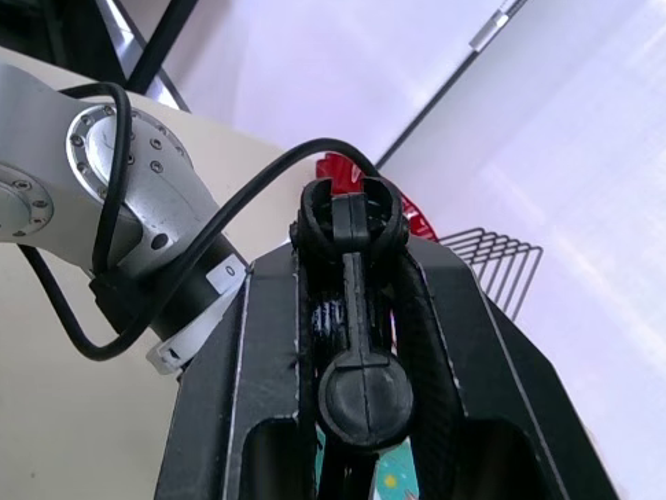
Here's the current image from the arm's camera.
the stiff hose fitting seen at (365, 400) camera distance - 7.2 centimeters
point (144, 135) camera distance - 21.6 centimeters
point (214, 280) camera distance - 21.7 centimeters
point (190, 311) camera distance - 21.6 centimeters
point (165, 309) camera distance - 21.6 centimeters
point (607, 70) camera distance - 77.8 centimeters
